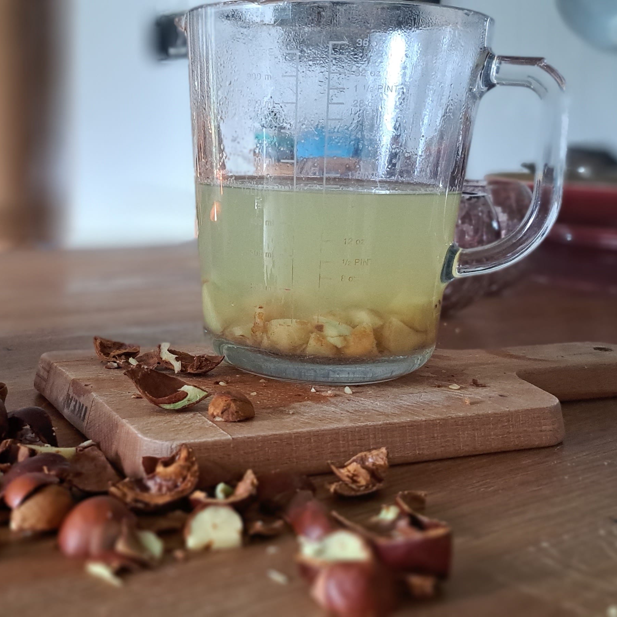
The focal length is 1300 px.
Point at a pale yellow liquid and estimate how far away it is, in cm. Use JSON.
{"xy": [324, 268], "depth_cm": 46.8}
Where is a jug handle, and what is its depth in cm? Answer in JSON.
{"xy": [543, 177], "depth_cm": 50.9}
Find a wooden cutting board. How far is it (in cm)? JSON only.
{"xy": [359, 414], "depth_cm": 43.2}
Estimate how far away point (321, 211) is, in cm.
46.4
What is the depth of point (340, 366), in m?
0.475
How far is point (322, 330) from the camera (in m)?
0.472
